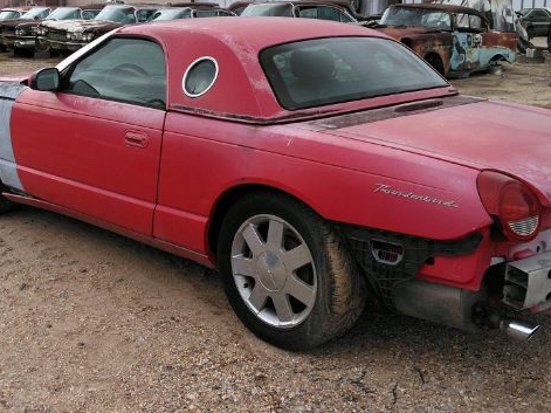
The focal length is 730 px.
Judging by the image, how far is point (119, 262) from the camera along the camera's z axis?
455 cm

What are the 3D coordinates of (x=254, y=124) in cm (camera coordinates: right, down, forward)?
(-10, -39, 347)

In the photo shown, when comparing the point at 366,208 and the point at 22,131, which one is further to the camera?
the point at 22,131

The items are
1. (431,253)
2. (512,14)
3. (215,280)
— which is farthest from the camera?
(512,14)

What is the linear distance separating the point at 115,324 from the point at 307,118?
145cm

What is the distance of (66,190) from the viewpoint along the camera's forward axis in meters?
4.43

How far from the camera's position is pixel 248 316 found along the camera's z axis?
3597mm

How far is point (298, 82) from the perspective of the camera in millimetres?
3738

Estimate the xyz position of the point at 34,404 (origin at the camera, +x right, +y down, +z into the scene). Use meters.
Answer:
(-1.02, 0.83, 3.05)

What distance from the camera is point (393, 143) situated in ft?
10.3

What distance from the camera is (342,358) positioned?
3.49 m

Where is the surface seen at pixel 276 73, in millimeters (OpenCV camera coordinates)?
(5, -683, 3690)

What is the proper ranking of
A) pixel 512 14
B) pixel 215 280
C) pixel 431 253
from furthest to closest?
pixel 512 14 → pixel 215 280 → pixel 431 253

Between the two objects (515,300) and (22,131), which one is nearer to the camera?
(515,300)

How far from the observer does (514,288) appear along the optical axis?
2976mm

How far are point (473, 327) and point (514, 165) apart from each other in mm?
675

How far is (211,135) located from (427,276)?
126 cm

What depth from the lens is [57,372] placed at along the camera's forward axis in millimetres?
3286

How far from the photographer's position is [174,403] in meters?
3.09

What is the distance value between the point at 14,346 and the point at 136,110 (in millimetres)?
1405

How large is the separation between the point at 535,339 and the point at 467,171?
1303 millimetres

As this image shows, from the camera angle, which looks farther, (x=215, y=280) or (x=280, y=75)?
(x=215, y=280)

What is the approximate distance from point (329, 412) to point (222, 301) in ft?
3.81
